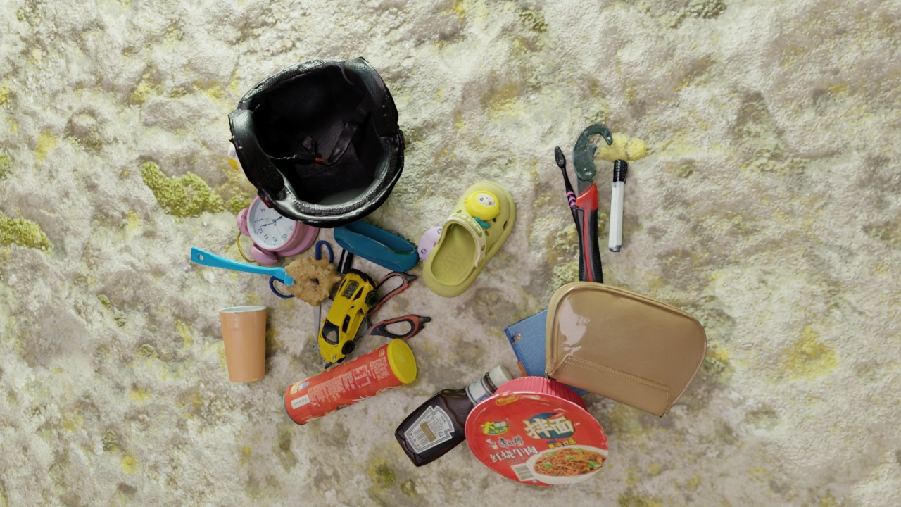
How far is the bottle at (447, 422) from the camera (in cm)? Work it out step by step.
Edge pixels: (404, 451), (509, 372)
Real size ≈ 19.6 cm
Size in pixels = √((509 - 404)² + (451 - 372)²) = 131 px
Focal length ≈ 650 px
Depth = focal length · real size / size in pixels = 650 · 19.6 / 131 = 97.3 cm
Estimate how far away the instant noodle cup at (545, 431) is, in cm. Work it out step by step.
Edge pixels: (464, 434), (605, 434)
Real size ≈ 19.3 cm
Size in pixels = 605 - 464 = 141 px
Depth = focal length · real size / size in pixels = 650 · 19.3 / 141 = 89.0 cm
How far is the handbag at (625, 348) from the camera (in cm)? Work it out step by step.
Edge pixels: (546, 317), (698, 371)
Real size ≈ 21.4 cm
Size in pixels = √((698 - 546)² + (371 - 317)²) = 161 px
Depth = focal length · real size / size in pixels = 650 · 21.4 / 161 = 86.4 cm
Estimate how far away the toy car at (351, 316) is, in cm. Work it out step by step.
Edge pixels: (368, 274), (324, 360)
Real size ≈ 15.2 cm
Size in pixels = √((368 - 324)² + (360 - 274)²) = 97 px
Depth = focal length · real size / size in pixels = 650 · 15.2 / 97 = 101.9 cm
